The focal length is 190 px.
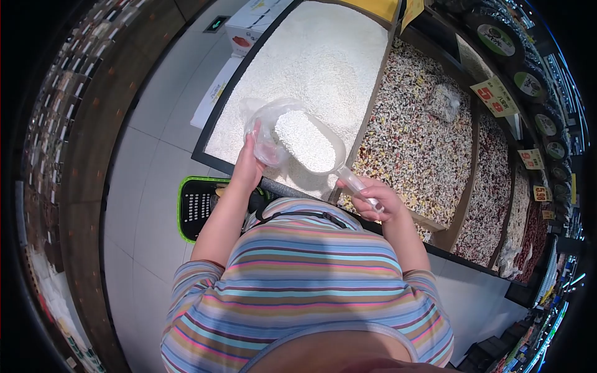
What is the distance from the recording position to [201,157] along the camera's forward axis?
468mm

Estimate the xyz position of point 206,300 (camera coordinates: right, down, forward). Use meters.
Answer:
(-0.112, 0.126, 0.178)

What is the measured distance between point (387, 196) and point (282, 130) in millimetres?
248

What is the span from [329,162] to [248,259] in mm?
262

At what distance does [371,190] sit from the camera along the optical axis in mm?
334

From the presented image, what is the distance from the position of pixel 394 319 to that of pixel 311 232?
0.551 feet

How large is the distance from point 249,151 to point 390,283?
1.090 feet

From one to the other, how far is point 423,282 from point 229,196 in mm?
411

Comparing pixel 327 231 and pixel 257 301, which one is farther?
pixel 327 231

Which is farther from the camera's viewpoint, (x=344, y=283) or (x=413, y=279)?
(x=413, y=279)

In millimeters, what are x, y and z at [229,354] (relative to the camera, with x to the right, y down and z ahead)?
(-69, 155, 124)

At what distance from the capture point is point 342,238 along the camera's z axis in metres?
0.27

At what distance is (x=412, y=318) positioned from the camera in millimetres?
164

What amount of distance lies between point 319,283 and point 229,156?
40.1cm

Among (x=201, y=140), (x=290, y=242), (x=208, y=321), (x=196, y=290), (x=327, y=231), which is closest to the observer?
(x=208, y=321)

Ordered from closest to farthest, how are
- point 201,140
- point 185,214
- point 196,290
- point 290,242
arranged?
point 196,290
point 290,242
point 201,140
point 185,214

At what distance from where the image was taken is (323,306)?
17.7cm

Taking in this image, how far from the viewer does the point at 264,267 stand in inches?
8.88

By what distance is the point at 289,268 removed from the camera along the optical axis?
0.741 ft

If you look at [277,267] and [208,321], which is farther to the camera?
[277,267]

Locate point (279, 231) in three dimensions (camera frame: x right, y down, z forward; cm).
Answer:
(-3.2, 5.4, 26.6)

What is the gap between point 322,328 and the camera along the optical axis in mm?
151

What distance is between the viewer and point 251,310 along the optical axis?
0.17 meters
